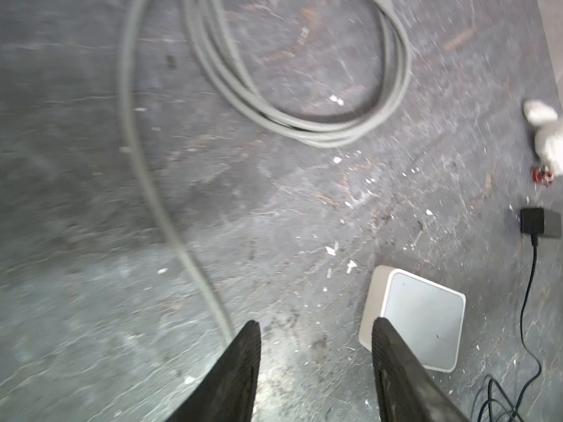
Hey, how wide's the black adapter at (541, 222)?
around 3.6 cm
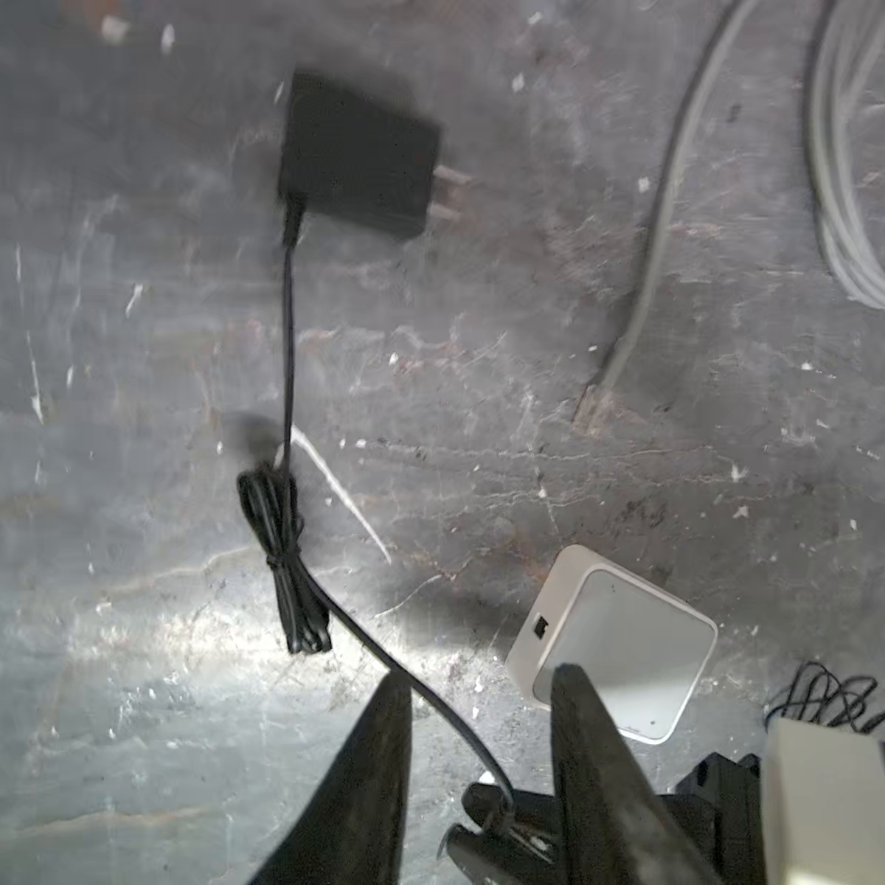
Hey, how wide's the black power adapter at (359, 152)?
around 4.9 cm
